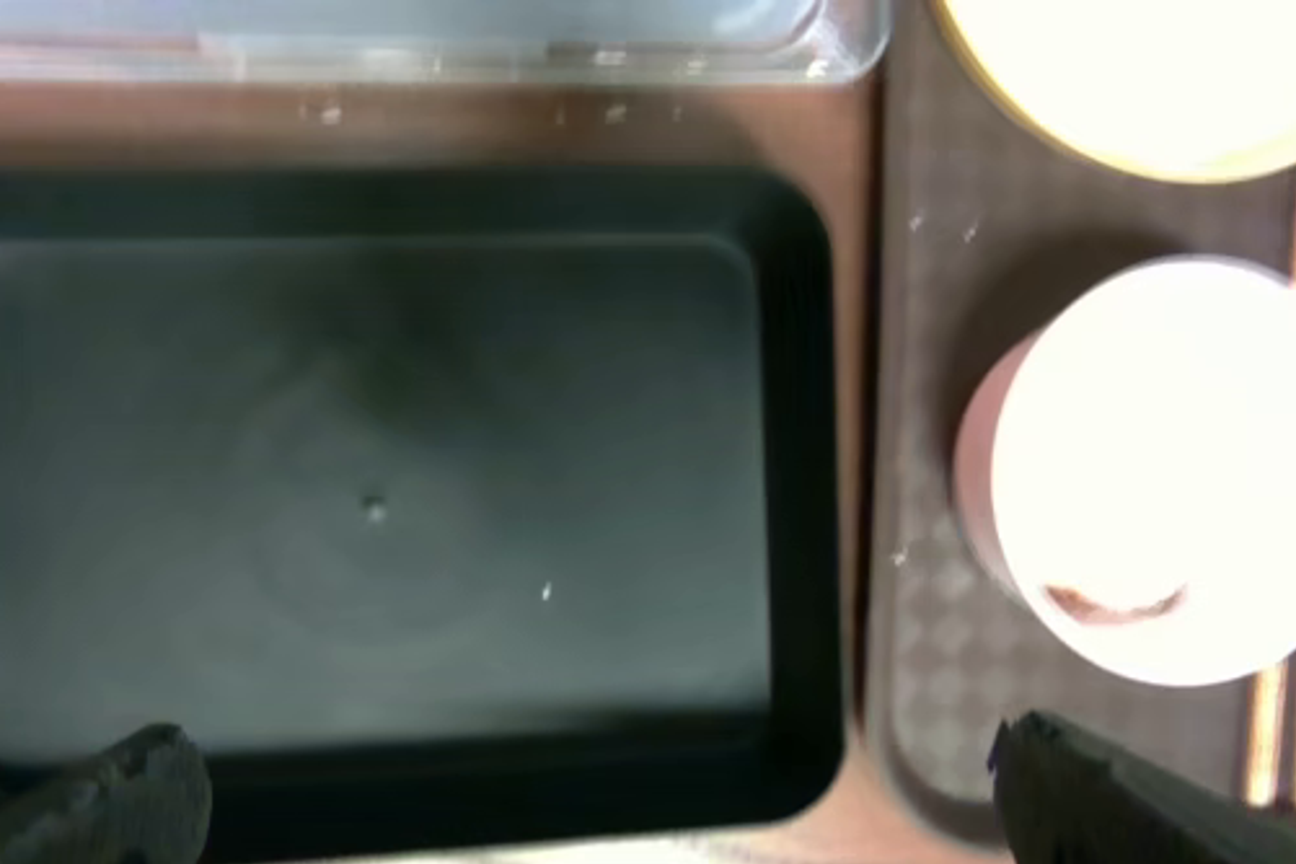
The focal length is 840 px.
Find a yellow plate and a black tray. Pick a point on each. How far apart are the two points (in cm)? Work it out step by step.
Yellow plate: pixel (1196, 91), depth ≈ 28.3 cm
Black tray: pixel (322, 464), depth ≈ 25.8 cm
Gap across the image ≈ 31.6 cm
Depth gap = 28.3 - 25.8 = 2.5 cm
Total distance = √(gap across the image² + depth gap²) = √(31.6² + 2.5²) = 31.7 cm
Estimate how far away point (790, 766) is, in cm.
26.0
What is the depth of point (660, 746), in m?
0.271
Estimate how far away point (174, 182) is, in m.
0.234
